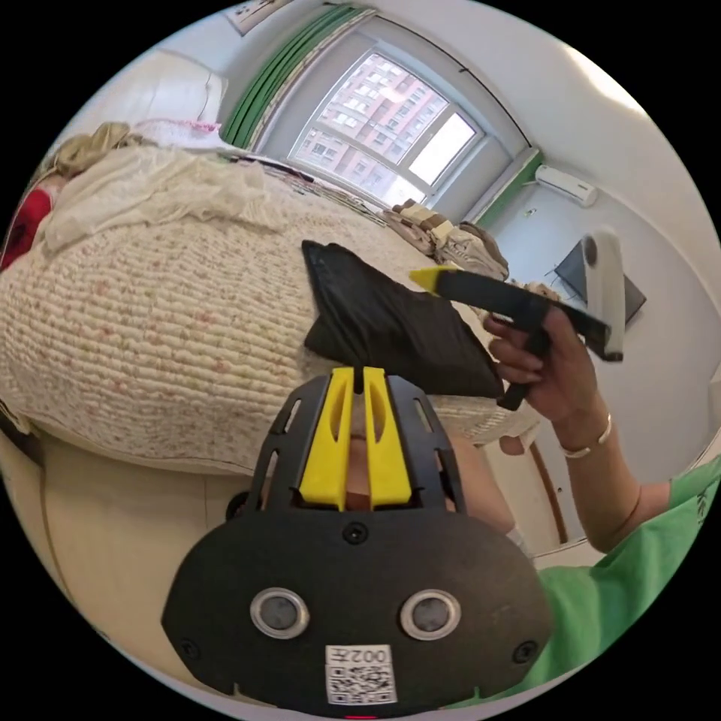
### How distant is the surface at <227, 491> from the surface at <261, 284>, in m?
~0.65 m

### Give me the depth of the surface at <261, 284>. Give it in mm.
~214 mm

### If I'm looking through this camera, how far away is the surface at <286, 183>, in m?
~0.68 m

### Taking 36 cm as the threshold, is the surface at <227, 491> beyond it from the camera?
yes

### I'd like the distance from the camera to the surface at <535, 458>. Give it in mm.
~1858 mm

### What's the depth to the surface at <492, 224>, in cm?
~235 cm

